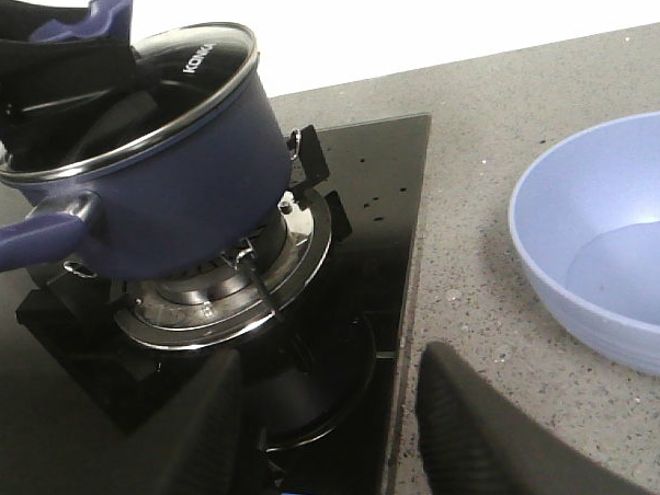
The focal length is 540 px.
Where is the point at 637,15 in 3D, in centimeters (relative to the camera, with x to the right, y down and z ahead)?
(29.4, -22.1, 51.1)

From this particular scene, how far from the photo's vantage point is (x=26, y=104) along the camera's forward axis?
0.286 metres

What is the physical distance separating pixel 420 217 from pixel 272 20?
298 mm

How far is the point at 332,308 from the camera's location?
351mm

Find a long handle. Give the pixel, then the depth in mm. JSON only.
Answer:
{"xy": [23, 243], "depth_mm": 242}

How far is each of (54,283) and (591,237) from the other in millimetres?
353

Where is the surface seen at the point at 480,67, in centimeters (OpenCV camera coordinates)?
(15.1, -18.1, 53.6)

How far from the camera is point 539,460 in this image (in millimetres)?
72

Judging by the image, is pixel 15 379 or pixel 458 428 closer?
pixel 458 428

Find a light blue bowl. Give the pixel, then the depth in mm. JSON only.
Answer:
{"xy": [609, 239], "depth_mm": 315}

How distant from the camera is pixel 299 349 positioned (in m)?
0.334

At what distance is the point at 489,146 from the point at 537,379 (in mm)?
220

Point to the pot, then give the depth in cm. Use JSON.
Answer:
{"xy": [170, 195], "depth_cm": 27.7}

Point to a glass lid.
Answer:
(203, 57)

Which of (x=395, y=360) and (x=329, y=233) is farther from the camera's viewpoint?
(x=329, y=233)

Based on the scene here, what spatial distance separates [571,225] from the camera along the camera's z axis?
316 millimetres

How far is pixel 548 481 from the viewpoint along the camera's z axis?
66 mm

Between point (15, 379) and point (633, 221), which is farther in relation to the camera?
point (15, 379)

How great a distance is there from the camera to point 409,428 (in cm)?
28.1

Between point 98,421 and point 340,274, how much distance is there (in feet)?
0.590

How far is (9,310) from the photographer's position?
18.33 inches
